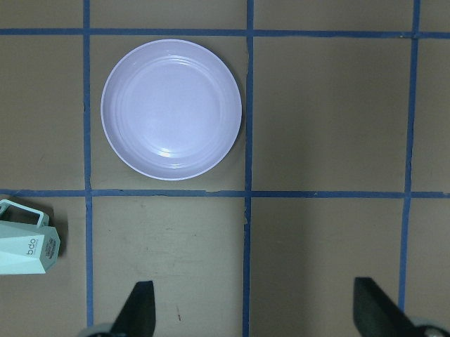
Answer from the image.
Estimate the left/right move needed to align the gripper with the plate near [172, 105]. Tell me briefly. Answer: Estimate: 9.6 cm to the left.
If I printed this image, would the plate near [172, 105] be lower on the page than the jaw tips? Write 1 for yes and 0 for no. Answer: 0.
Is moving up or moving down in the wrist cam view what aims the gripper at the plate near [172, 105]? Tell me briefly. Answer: Needs to go up.
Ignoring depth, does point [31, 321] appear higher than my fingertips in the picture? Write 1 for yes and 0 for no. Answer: 0.
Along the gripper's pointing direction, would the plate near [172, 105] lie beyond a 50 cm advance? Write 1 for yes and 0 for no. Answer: 0
